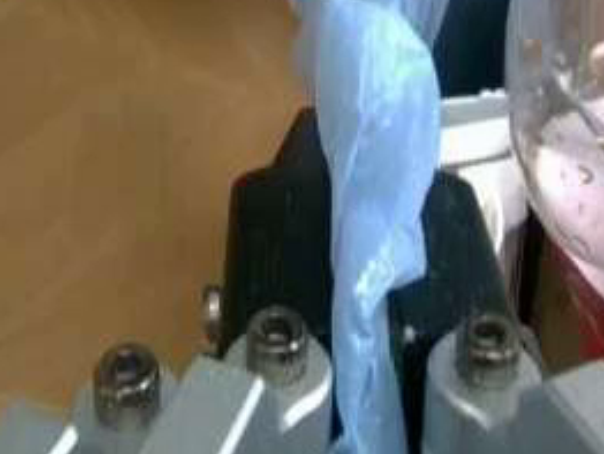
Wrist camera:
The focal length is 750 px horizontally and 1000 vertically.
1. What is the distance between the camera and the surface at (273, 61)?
1150 mm
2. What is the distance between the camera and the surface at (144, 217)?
966 mm
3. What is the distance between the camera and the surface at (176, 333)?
937 mm
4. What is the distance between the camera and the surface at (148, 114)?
1019 mm
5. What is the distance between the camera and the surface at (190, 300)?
954 mm
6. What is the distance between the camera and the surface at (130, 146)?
988 mm
